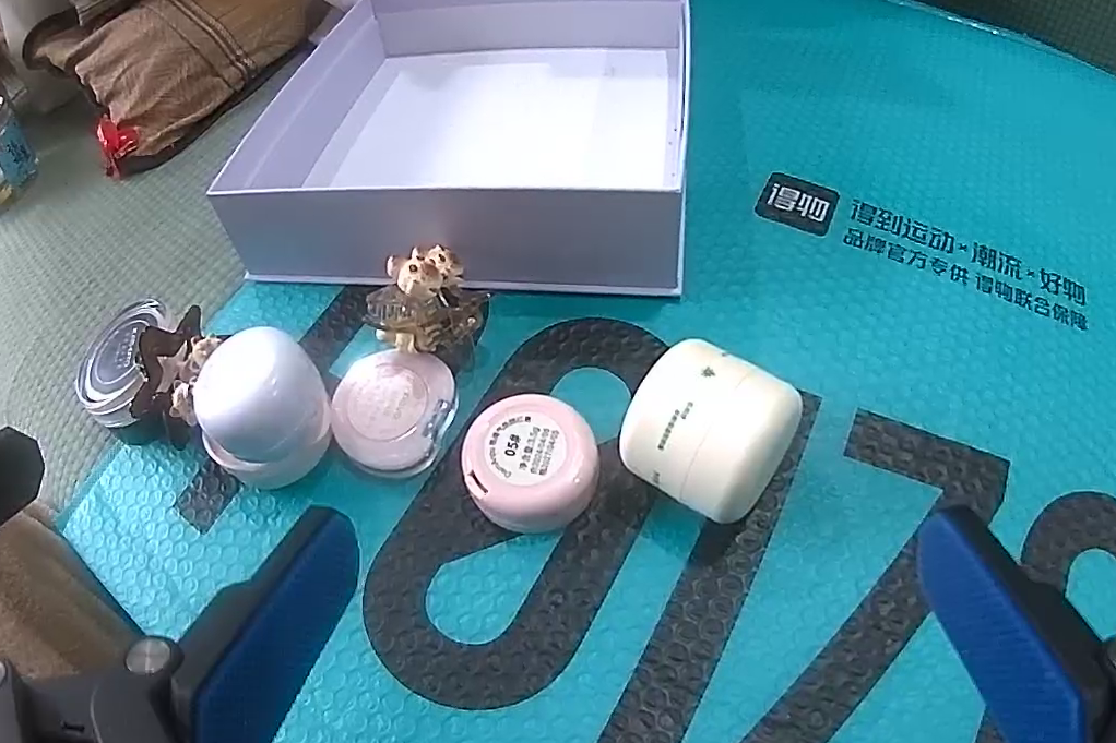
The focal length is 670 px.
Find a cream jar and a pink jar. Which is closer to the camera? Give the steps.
Cream jar: at (709, 426), depth ≈ 20.4 cm
Pink jar: at (532, 459), depth ≈ 22.8 cm
Compare the depths: 20.4 < 22.8
Closer: cream jar
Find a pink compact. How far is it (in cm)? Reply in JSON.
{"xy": [395, 406], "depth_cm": 25.2}
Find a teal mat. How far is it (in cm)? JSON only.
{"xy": [969, 347], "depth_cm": 27.7}
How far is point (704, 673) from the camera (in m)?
0.198
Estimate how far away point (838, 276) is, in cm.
30.4
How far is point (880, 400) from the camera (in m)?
0.263
